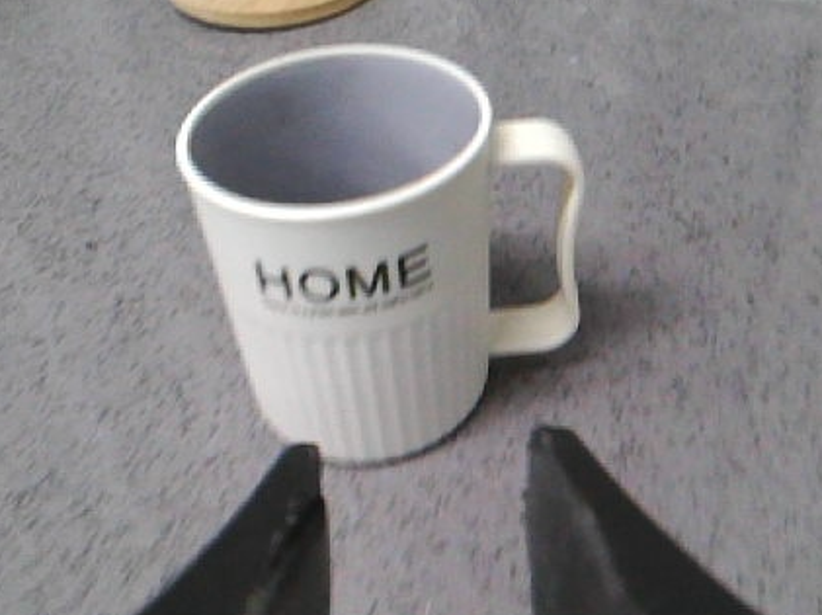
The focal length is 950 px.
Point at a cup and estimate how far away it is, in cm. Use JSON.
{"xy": [350, 250], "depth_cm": 21.7}
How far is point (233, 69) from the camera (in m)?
0.465
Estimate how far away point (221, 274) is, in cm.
24.3
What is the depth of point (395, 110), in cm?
26.9
